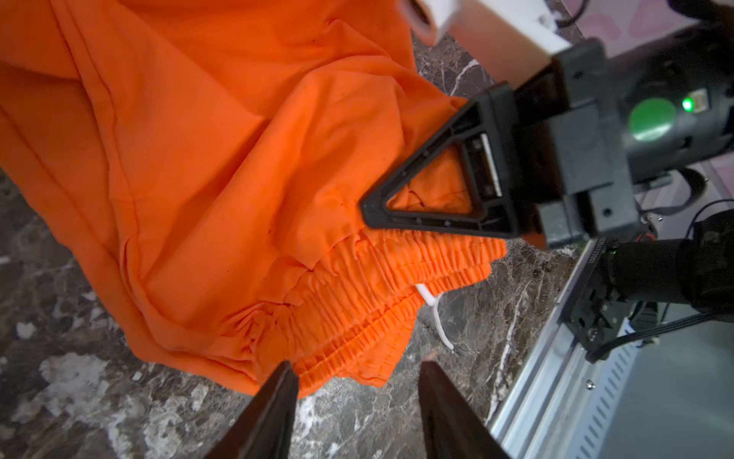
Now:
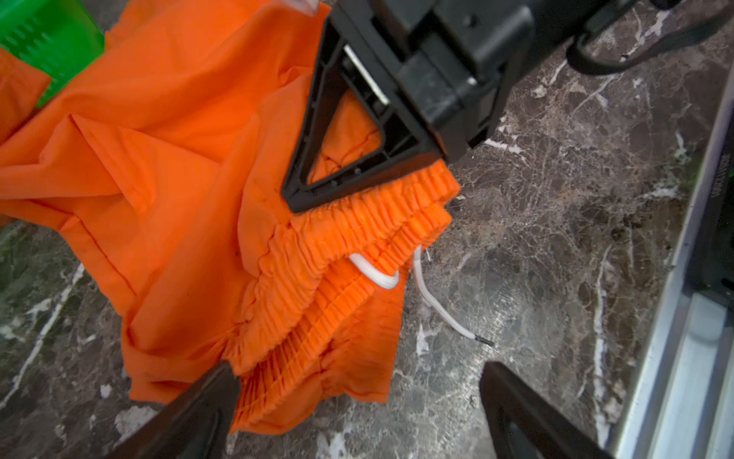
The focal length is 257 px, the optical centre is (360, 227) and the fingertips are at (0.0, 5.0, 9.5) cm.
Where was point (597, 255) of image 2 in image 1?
[521, 285]
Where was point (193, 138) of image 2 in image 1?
[195, 45]
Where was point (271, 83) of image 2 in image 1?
[311, 27]
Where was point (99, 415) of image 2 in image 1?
[13, 358]
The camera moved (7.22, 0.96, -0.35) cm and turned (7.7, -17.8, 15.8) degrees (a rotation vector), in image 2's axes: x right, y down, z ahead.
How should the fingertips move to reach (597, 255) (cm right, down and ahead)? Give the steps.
In image 1: (521, 285)
Lens distortion: small
Without the rotation = (521, 285) rotated by (-7.7, 17.8, -15.8) degrees = (695, 270)
Disparity in x = 695 - 597 = 98 px
Pixels from centre = 695 - 360 = 335 px
Depth = (focal length × move right - pixels from centre × move ahead) / disparity = (257 × 7.22 - 335 × (-0.35)) / 98 = (1855.54 - (-117.25)) / 98 = 1972.79 / 98 = 20.1 cm
Right of the camera ≈ 18.6 cm
Down from the camera ≈ 2.0 cm
Offset = (right, down, depth) - fingertips = (18.6, 2.0, 20.1) - (0.0, 5.0, 9.5) = (18.6, -3.0, 10.6) cm
Between the fingers? no
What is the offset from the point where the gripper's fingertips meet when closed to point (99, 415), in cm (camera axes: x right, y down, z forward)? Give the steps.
In image 1: (13, 358)
Lens distortion: small
Without the rotation = (13, 358) rotated by (-7.7, 17.8, -15.8) degrees = (196, 427)
Disparity in x = 196 - 99 = 97 px
Pixels from centre = 196 - 360 = -164 px
Depth = (focal length × move right - pixels from centre × move ahead) / disparity = (257 × 7.22 - (-164) × (-0.35)) / 97 = (1855.54 - 57.4) / 97 = 1798.14 / 97 = 18.5 cm
Right of the camera ≈ -18.9 cm
Down from the camera ≈ 12.6 cm
Offset = (right, down, depth) - fingertips = (-18.9, 12.6, 18.5) - (0.0, 5.0, 9.5) = (-18.9, 7.6, 9.0) cm
Between the fingers? no
